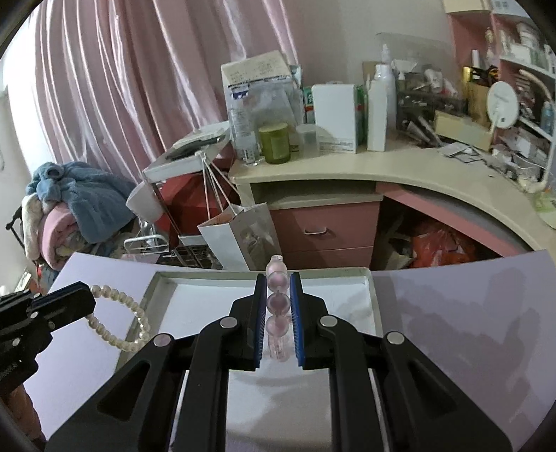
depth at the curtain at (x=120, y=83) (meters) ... 0.592
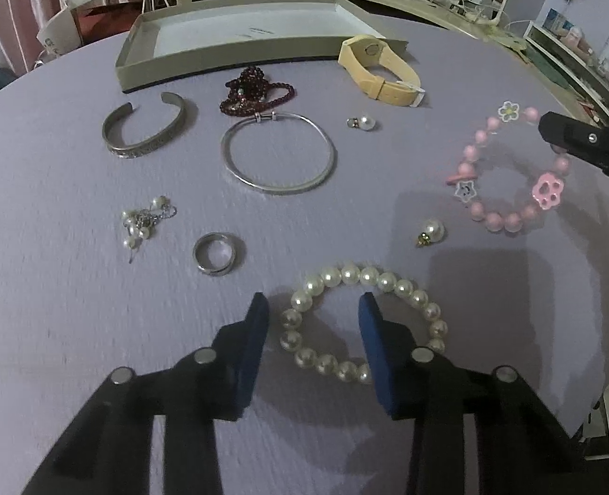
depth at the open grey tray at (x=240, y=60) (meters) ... 0.213
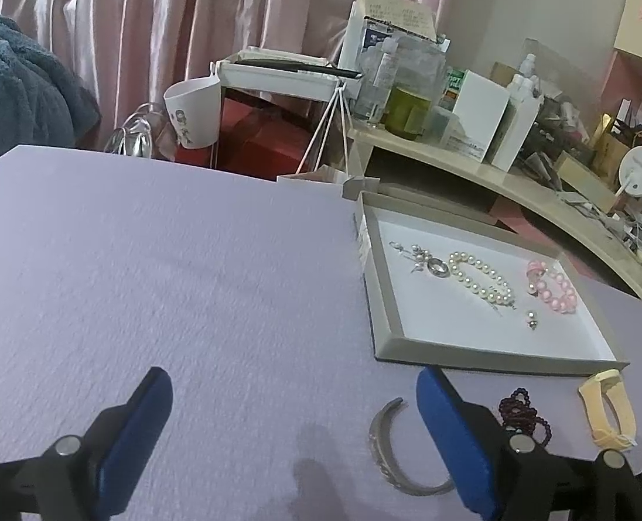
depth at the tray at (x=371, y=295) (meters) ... 0.263
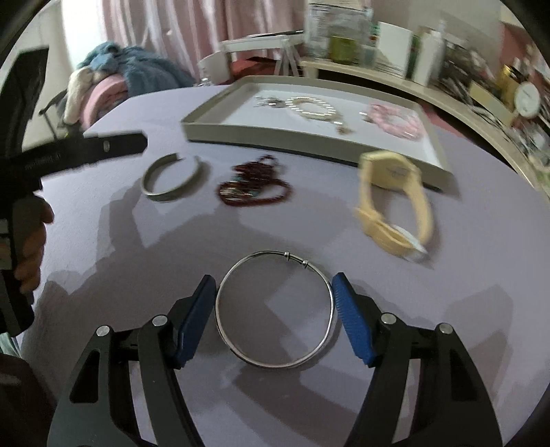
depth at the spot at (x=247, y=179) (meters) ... 0.176
